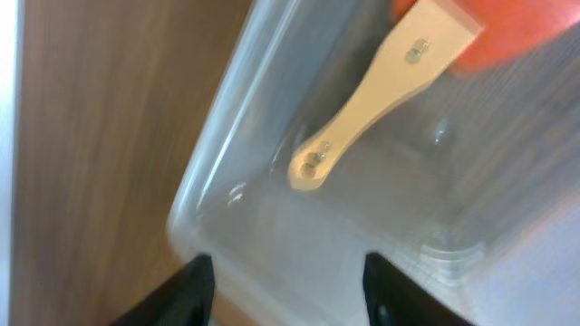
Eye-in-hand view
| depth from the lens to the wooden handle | 151 millimeters |
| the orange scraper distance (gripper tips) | 144 millimeters |
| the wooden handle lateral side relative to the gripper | right |
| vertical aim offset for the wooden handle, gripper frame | 67 millimeters up |
